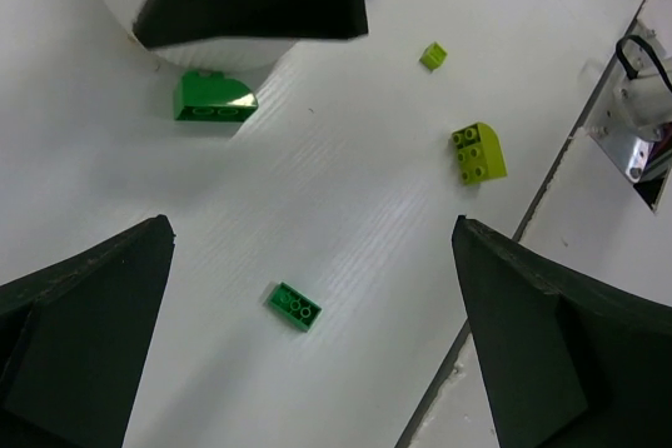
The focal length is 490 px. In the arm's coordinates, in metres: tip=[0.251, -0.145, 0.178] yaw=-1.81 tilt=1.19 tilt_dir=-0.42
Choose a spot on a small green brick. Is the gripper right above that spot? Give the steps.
Small green brick: at (287, 300)
Going straight down, the gripper lands at: (205, 272)
Gap right in the picture ≈ 0.052 m
Gap up in the picture ≈ -0.017 m
Picture right, in the arm's axes = (cos(yaw), sin(yaw)) = (cos(-1.81), sin(-1.81)) = (-0.237, -0.972)
Picture up, in the arm's axes = (-sin(yaw), cos(yaw)) = (0.972, -0.237)
Move = gap right · picture right + gap up · picture up = 0.052 · (-0.237, -0.972) + (-0.017) · (0.972, -0.237) = (-0.029, -0.047) m
Target = tip + move = (0.251, -0.145) + (-0.029, -0.047) = (0.222, -0.192) m
Distance to move = √((-0.029)² + (-0.047)²) = 0.055 m
Lined up (within 0.02 m)? 0.055 ≥ 0.02, so no
